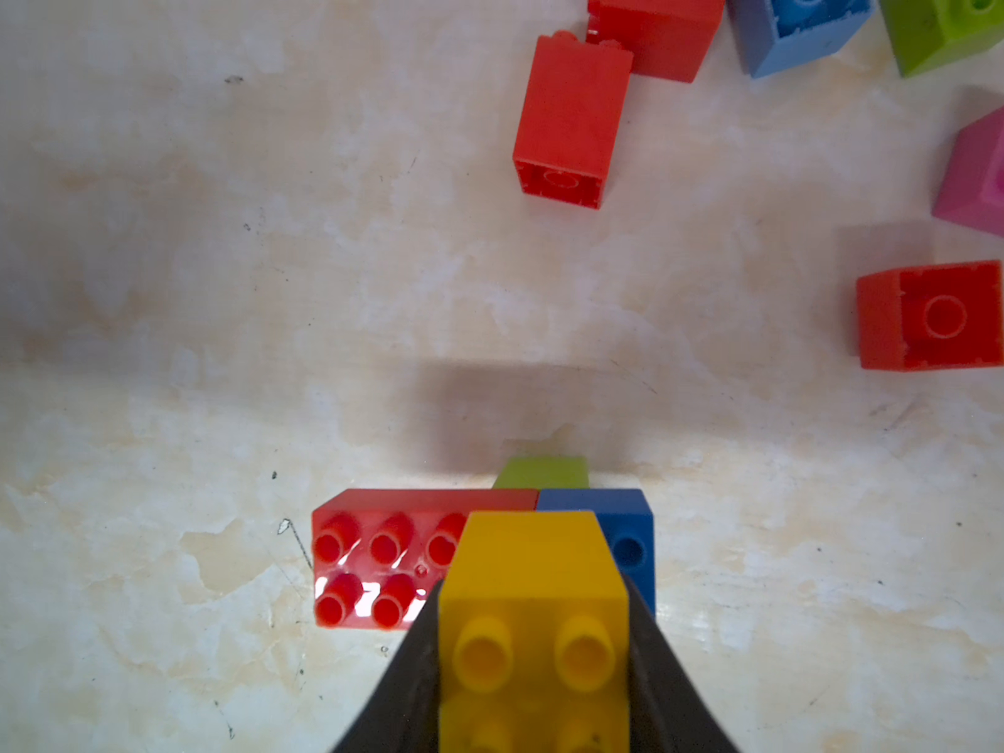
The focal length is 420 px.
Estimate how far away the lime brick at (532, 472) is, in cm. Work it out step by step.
Actual size ≈ 3.3 cm
Opposite edges: (500, 473), (588, 472)
Apparent size = sqrt((588 - 500)^2 + (473 - 472)^2) = 88 px
Depth = focal length * actual size / apparent size = 420 * 3.3 / 88 = 15.8 cm
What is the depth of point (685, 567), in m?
0.168
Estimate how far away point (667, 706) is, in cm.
6.0
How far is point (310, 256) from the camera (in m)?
0.179
